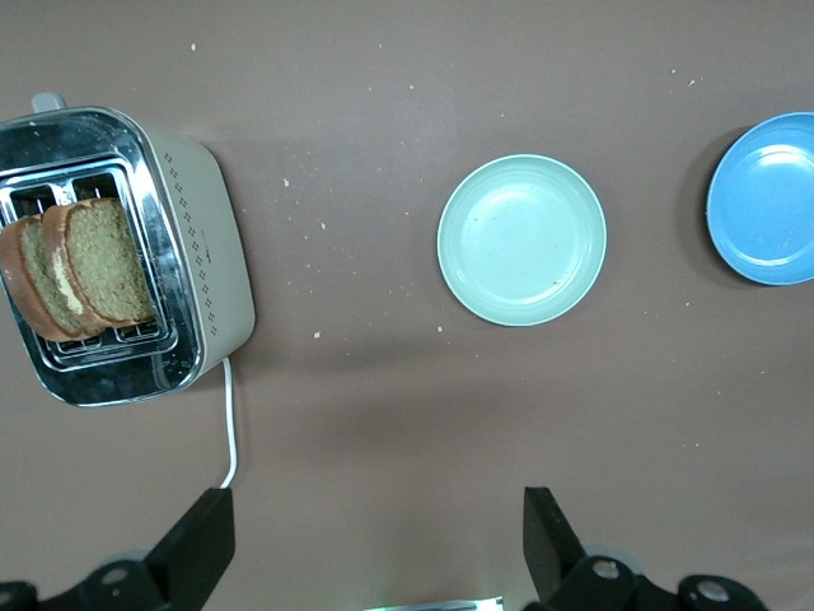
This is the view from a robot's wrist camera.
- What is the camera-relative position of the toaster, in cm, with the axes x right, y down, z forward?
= (-27.9, -12.4, 39.3)
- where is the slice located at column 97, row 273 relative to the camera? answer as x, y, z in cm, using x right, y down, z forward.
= (-25.0, -3.0, 39.0)
